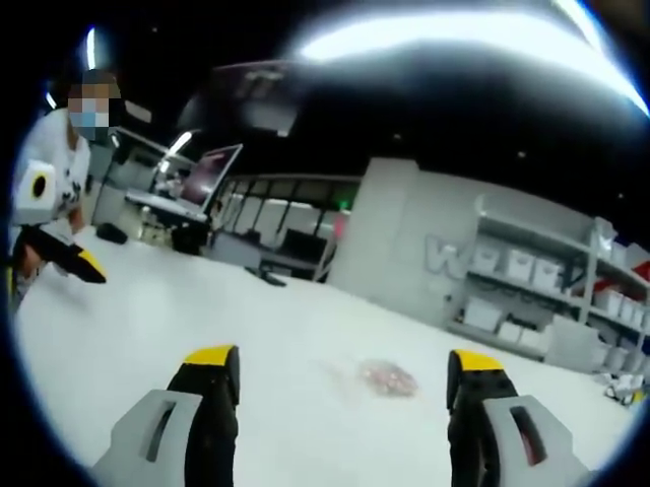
(1) Can you estimate how far the surface at (x=256, y=238) is from the bag at pixel (x=385, y=379) in centimeters? Answer in a sentence.
Solution: The surface at (x=256, y=238) lies at a distance from the bag at pixel (x=385, y=379) of about 278 centimetres.
(2) How far is the surface at (x=311, y=190) located from the surface at (x=259, y=273) in centimeters? Answer in a sentence.
Solution: Between the surface at (x=311, y=190) and the surface at (x=259, y=273), the distance is 390 centimetres.
(3) Find which of the surface at (x=311, y=190) and the bag at pixel (x=385, y=379) lies farther from the camera. Answer in a sentence.
Solution: Between the surface at (x=311, y=190) and the bag at pixel (x=385, y=379), the more distant from the lens is the surface at (x=311, y=190).
(4) Quick check: how far is the surface at (x=516, y=303) from the surface at (x=390, y=70) in centimeters? Answer in a sentence.
Solution: As the crow flies, the surface at (x=516, y=303) to the surface at (x=390, y=70) is 307 centimetres.
